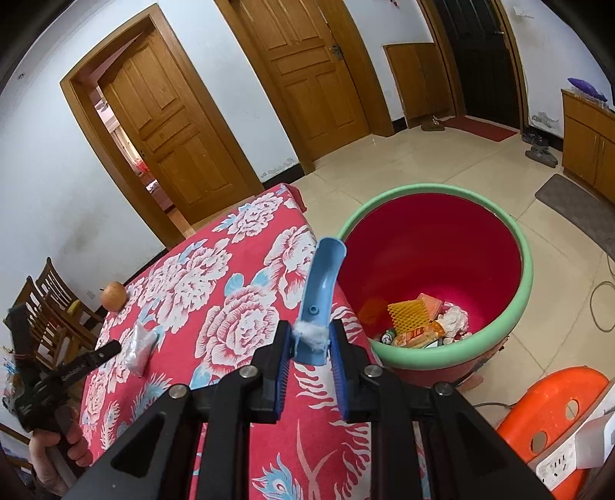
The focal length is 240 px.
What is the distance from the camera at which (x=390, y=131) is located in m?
1.84

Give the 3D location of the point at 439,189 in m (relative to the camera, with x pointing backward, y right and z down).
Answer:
(-0.275, 0.179, -0.106)

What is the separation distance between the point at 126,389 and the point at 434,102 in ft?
9.37

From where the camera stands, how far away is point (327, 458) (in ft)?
0.39

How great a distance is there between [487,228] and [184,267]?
1.582 feet

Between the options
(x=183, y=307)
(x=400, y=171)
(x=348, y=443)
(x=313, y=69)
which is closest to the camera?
(x=348, y=443)

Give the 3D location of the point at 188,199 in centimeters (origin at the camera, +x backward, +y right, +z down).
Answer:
(-198.1, -114.3, -65.0)

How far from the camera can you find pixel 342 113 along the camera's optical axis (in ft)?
6.12

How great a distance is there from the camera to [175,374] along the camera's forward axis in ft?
0.72

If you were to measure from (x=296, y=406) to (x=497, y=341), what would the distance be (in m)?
0.17

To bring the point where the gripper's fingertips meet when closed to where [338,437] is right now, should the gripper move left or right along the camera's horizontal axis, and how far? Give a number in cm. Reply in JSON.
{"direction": "right", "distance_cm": 1.9}

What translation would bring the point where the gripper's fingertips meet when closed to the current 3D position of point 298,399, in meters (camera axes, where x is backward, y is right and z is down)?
(-0.031, -0.009, 0.064)

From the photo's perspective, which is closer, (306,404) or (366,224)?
(306,404)

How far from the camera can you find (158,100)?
1281 mm

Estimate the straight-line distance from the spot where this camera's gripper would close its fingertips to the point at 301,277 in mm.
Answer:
124

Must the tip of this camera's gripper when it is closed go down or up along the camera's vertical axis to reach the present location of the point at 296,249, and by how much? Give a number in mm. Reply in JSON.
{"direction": "up", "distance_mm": 58}

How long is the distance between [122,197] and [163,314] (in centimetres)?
173.1

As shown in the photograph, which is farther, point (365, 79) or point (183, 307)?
point (365, 79)

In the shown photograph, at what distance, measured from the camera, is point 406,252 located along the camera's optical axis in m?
0.36

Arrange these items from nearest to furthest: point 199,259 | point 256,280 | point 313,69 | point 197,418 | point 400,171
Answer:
point 197,418, point 256,280, point 199,259, point 400,171, point 313,69

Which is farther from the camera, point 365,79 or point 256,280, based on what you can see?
point 365,79

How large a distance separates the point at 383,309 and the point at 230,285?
27.4cm

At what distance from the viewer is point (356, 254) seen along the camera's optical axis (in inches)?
12.96

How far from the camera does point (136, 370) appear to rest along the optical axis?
8.90 inches

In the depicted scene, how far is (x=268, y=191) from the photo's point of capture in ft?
1.51

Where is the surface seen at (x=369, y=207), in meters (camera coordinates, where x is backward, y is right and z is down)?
(-0.315, 0.086, -0.083)

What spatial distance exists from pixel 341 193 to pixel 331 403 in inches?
56.42
